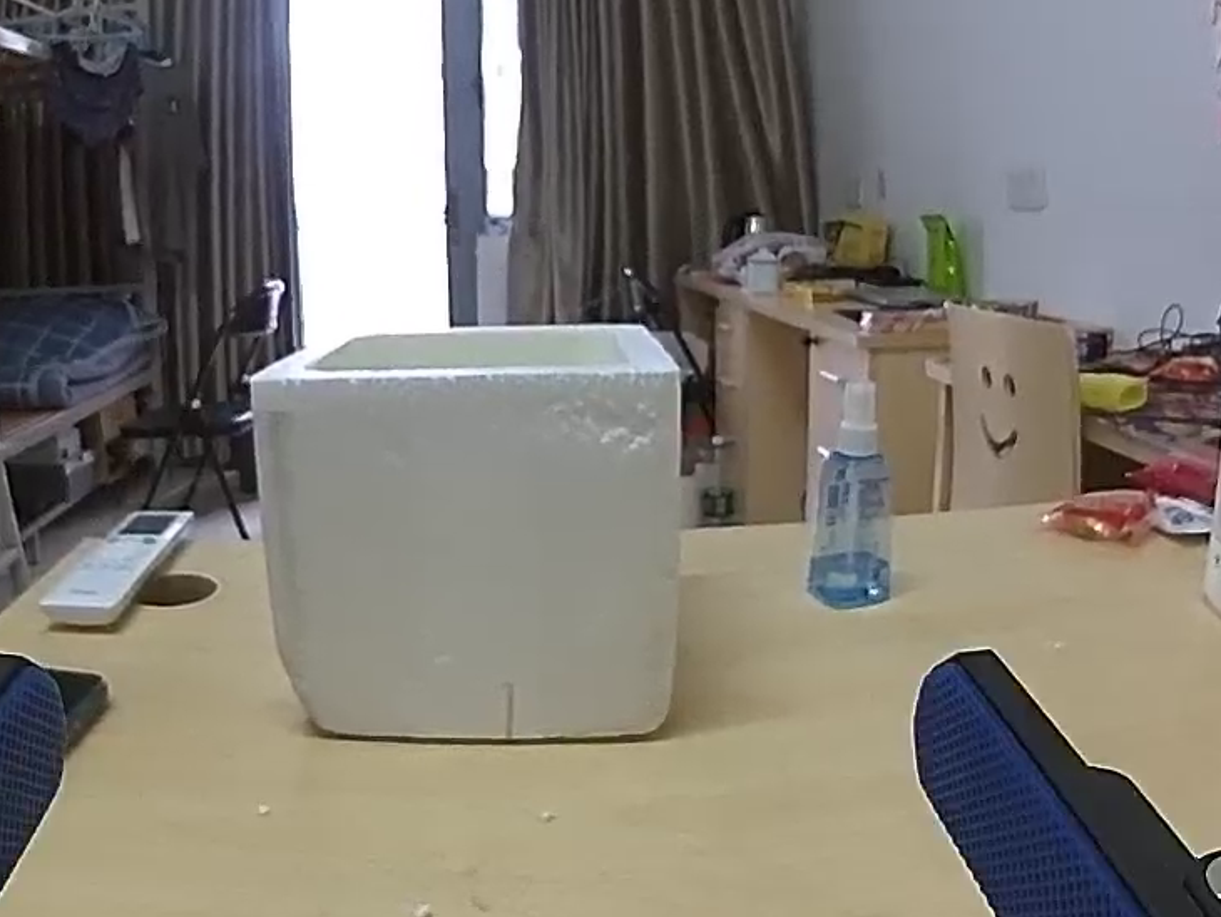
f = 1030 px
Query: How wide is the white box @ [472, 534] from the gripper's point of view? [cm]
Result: I'd say 17.4cm.
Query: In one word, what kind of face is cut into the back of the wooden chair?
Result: Smiley
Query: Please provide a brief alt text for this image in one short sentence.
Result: A gripper's view of a wooden table in a furnished room with curtains and a bright window.
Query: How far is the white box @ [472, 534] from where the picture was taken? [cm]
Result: That's 41.0cm.
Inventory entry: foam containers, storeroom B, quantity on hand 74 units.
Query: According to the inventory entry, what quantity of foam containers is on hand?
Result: 74 units
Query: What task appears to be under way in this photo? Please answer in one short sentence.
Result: A gripper appears to be positioned to handle objects on a table, although it is not holding anything in view.
